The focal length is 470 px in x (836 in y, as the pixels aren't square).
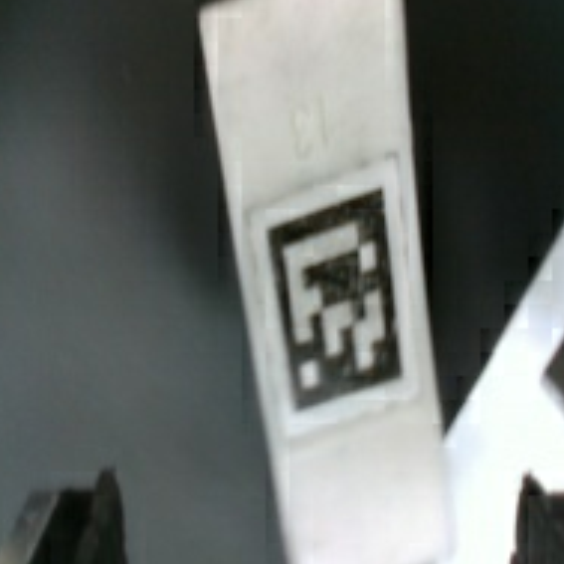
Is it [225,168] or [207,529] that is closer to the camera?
[225,168]

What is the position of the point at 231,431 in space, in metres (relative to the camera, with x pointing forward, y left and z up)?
(0.121, 0.013, -0.022)

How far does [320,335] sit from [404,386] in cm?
1.6

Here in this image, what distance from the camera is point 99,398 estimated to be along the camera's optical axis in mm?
123

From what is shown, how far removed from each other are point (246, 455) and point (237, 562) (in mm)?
19

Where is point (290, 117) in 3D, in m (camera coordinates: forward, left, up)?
(0.075, -0.001, 0.015)

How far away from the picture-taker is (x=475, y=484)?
118 mm

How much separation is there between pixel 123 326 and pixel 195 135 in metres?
0.033

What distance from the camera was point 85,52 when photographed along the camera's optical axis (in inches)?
4.19

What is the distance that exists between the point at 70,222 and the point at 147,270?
1.9cm

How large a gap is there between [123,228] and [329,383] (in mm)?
58

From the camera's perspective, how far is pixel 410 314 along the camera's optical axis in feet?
0.263

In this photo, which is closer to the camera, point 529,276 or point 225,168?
point 225,168

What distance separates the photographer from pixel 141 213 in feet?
0.369

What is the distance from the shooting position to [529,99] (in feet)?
0.330

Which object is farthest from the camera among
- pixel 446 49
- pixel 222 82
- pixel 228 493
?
pixel 228 493

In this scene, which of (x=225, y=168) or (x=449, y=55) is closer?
(x=225, y=168)

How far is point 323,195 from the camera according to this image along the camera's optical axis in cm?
7.7

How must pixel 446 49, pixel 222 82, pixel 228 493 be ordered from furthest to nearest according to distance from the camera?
pixel 228 493, pixel 446 49, pixel 222 82

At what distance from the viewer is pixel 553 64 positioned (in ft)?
0.324

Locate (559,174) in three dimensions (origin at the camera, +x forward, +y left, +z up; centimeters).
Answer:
(10.3, -6.1, 1.3)

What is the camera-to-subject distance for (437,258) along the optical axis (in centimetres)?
10.9

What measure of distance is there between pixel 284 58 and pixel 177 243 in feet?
0.163
